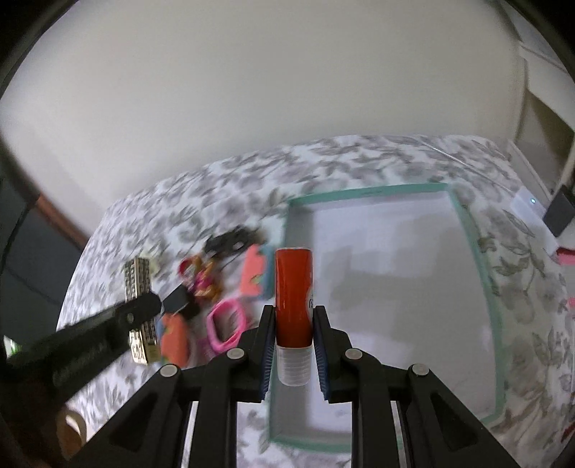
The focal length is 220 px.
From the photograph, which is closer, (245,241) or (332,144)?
(245,241)

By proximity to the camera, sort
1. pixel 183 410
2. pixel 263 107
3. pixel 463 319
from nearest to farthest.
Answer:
pixel 183 410, pixel 463 319, pixel 263 107

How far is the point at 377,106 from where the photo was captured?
335 mm

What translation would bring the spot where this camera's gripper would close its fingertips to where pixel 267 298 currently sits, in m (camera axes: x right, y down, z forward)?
(-0.029, 0.016, 0.128)

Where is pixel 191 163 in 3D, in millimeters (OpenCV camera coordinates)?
(-266, -240, 513)

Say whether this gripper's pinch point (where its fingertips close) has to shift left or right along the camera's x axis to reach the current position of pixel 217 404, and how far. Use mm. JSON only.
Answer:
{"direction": "left", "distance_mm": 23}

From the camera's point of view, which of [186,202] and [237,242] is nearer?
[237,242]

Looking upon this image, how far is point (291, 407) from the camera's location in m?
0.185

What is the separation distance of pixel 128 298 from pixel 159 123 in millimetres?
516

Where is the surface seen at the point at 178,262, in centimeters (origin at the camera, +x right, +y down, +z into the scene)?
(-19.2, 1.5, 34.2)

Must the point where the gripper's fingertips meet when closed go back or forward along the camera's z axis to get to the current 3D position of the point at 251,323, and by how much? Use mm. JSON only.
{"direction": "forward", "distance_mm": 122}

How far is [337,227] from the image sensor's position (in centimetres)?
28.3

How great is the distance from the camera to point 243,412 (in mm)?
195

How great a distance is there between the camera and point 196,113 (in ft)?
1.312

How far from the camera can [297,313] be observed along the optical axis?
105 millimetres

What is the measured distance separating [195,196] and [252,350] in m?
0.434

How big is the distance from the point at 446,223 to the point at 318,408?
0.878 ft

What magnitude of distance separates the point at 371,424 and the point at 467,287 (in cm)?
23.1

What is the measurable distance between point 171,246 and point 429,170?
1.552 feet

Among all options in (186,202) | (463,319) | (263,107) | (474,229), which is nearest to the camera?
(463,319)

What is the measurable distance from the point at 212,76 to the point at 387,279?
1.604 ft

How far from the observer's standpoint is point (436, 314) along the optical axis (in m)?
0.190

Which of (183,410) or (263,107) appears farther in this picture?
(263,107)

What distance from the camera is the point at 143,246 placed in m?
0.407

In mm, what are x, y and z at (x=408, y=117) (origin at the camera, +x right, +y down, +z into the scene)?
(232, -272, 334)

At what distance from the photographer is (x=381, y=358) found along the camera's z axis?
0.615ft

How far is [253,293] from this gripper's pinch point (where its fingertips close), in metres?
0.129
